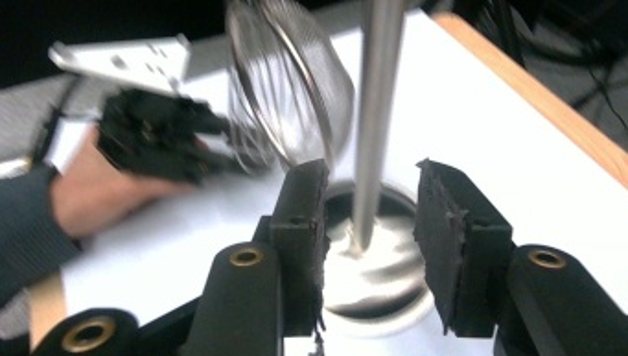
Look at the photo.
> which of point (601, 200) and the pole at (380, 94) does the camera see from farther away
point (601, 200)
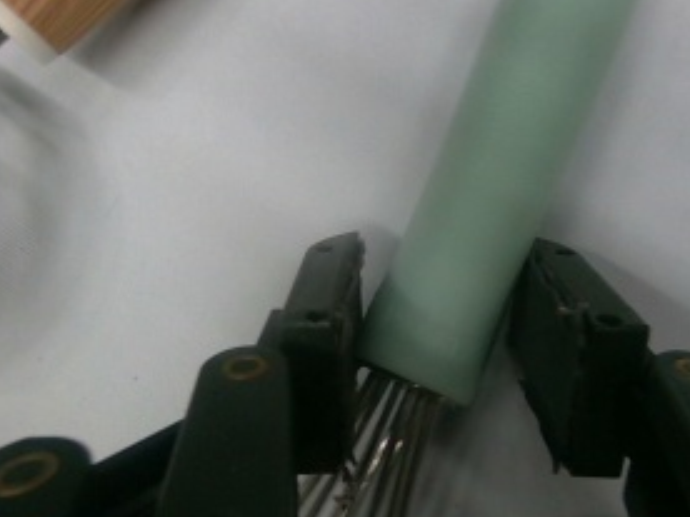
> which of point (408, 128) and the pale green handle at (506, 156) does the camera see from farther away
point (408, 128)
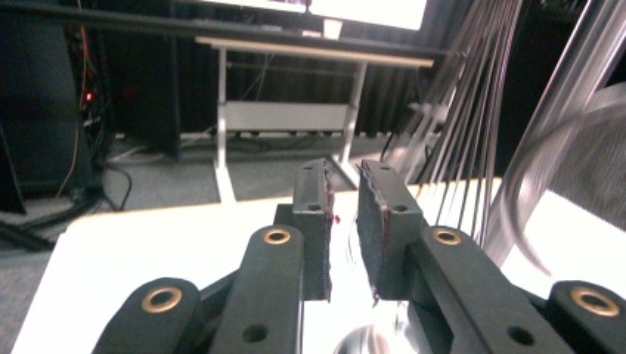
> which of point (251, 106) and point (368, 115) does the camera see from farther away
point (368, 115)
